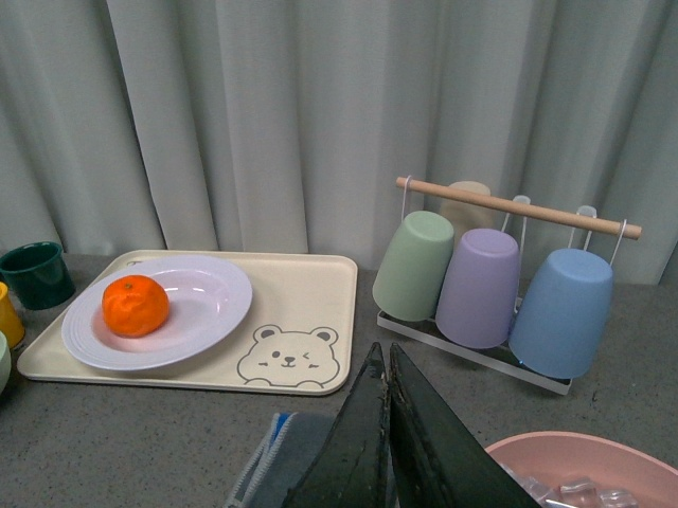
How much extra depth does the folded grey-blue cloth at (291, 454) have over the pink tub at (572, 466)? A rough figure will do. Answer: ~7 cm.
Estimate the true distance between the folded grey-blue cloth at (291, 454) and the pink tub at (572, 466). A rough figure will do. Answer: ~22 cm.
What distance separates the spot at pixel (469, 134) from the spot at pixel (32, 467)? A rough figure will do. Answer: ~60 cm.
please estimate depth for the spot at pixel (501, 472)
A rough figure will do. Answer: ~6 cm.
